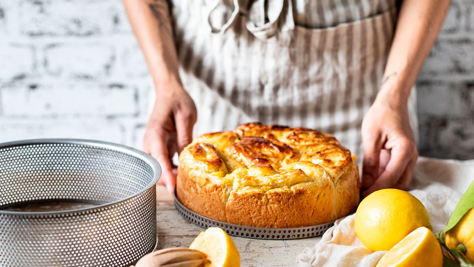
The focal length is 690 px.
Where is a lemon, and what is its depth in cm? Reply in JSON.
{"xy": [388, 218], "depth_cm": 75.6}
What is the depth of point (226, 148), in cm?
92.3
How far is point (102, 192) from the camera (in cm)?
94.2
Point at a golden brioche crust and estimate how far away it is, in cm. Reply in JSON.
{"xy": [268, 177], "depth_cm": 84.1}
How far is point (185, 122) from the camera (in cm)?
105.6
